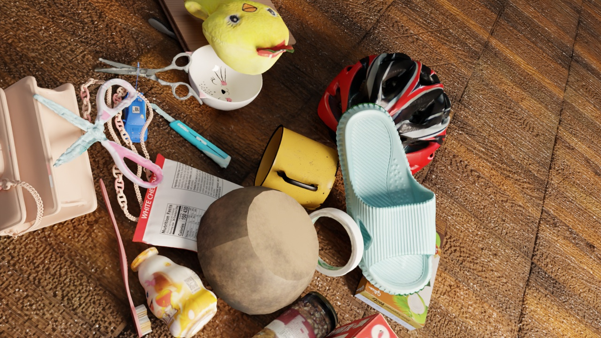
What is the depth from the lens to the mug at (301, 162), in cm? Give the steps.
Opposite edges: (262, 154), (332, 186)
True span across the view: about 11.0 cm
Span in the image = sqrt((332 - 262)^2 + (186 - 154)^2) = 77 px
Focal length: about 430 px
Distance = focal length * true span / span in the image = 430 * 11.0 / 77 = 61.4 cm
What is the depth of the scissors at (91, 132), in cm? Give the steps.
Opposite edges: (112, 79), (144, 187)
True span across the view: about 13.3 cm
Span in the image = sqrt((144 - 112)^2 + (187 - 79)^2) = 113 px
Distance = focal length * true span / span in the image = 430 * 13.3 / 113 = 50.6 cm
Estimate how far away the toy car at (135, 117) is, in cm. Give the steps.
Opposite edges: (135, 99), (139, 142)
True span across the view: about 6.1 cm
Span in the image = sqrt((139 - 135)^2 + (142 - 99)^2) = 43 px
Distance = focal length * true span / span in the image = 430 * 6.1 / 43 = 61.0 cm
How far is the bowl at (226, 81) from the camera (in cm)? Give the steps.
Opposite edges: (190, 56), (258, 94)
True span across the view: about 12.3 cm
Span in the image = sqrt((258 - 190)^2 + (94 - 56)^2) = 78 px
Distance = focal length * true span / span in the image = 430 * 12.3 / 78 = 67.8 cm
